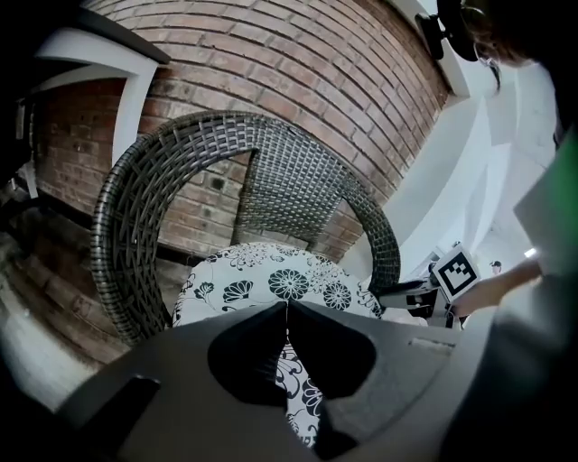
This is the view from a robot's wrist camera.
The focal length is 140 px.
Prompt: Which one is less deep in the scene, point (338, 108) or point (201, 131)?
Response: point (201, 131)

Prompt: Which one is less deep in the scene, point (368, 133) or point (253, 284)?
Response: point (253, 284)

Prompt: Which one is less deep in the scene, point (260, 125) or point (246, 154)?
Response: point (260, 125)

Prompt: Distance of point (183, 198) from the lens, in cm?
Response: ~40.1 centimetres

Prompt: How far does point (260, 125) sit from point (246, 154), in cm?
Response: ~16.5 centimetres

